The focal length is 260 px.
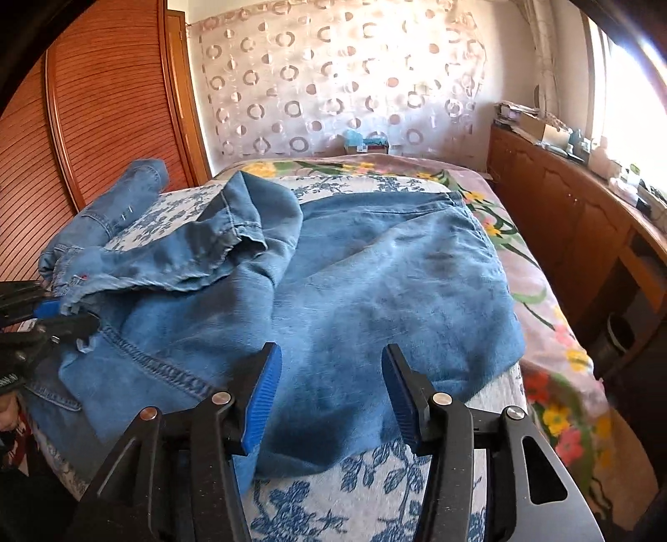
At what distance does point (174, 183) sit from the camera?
3.496 ft

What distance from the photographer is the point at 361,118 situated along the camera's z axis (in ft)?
5.508

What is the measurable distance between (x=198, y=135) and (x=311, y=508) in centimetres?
242.7

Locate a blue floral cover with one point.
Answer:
[375,492]

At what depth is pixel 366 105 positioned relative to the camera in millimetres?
1608

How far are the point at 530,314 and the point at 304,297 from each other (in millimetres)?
560

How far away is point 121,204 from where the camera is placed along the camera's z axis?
325 mm

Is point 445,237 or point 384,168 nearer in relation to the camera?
point 445,237

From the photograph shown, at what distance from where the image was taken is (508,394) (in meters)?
0.131

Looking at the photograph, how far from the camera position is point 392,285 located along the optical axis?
7.50 inches

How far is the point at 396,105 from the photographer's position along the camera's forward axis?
1.562 meters

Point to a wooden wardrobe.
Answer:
(104, 104)

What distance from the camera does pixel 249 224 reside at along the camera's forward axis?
0.223 metres

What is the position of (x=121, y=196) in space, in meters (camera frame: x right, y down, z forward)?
(-0.371, -0.153, 0.334)

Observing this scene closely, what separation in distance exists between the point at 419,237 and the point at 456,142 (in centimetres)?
190.9

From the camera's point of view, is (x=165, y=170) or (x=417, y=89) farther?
(x=417, y=89)

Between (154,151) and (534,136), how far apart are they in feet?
6.616

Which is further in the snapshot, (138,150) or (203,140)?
(203,140)

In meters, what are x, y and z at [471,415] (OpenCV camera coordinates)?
(0.042, 0.040, 0.066)
